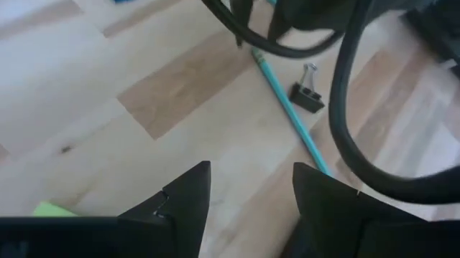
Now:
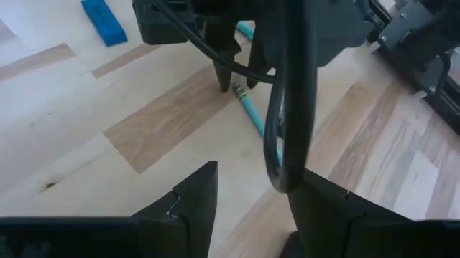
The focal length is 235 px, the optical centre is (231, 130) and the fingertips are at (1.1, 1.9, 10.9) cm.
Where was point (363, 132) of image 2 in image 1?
[385, 103]
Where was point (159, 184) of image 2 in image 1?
[173, 154]
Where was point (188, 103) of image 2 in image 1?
[204, 67]
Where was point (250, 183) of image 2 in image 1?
[266, 151]
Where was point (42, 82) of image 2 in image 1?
[50, 41]
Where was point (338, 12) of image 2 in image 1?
out of view
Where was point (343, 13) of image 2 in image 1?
out of view
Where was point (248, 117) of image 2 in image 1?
[266, 84]
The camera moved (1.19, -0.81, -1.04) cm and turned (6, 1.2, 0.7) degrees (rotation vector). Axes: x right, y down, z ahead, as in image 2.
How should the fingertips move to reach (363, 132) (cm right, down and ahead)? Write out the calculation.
Same point in image 1: (385, 103)
Lens distortion: small
Corrected for the turn = (385, 103) rotated by (-6, -1.2, -0.7) degrees = (377, 126)
Disparity in x = 377 - 363 = 14 px
Pixels from centre = 377 - 231 = 146 px
Depth = (focal length * move right - pixels from centre * move ahead) / disparity = (235 * 1.19 - 146 * (-1.04)) / 14 = (279.65 - (-151.84)) / 14 = 431.49 / 14 = 30.8 cm
Right of the camera: about 17.4 cm
Down from the camera: about 0.2 cm
From the fingertips = (right, down, depth) - fingertips = (17.4, 0.2, 30.8) - (1.1, 1.9, 10.9) = (16.3, -1.7, 19.9) cm
Between the fingers? no
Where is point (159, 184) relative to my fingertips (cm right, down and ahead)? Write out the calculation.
Same point in image 1: (173, 154)
Lens distortion: small, but there's too little parallax to triangulate reliably
Estimated depth: about 19.1 cm
Right of the camera = (x - centre x) * depth / focal length = (159 - 231) * 19.1 / 235 = -5.9 cm
Down from the camera = (y - centre y) * depth / focal length = (184 - 130) * 19.1 / 235 = 4.4 cm
From the fingertips = (right, down, depth) - fingertips = (-5.9, 4.4, 19.1) - (1.1, 1.9, 10.9) = (-7.0, 2.5, 8.2) cm
Between the fingers? no
